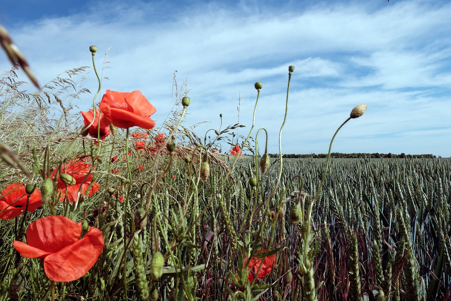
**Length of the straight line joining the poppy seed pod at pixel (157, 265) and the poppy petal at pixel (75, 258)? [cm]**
8.2

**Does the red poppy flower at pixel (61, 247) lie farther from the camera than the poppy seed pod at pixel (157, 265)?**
yep

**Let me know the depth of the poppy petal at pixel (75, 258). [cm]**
31.8

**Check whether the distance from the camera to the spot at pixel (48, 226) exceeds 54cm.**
nope

